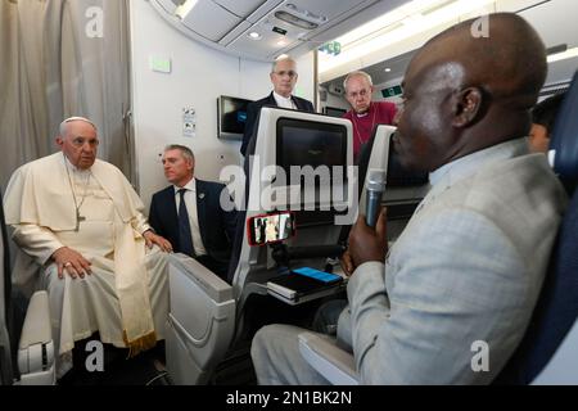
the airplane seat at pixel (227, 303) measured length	108.8 cm
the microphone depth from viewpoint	110.3 cm
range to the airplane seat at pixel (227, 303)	124.4 cm
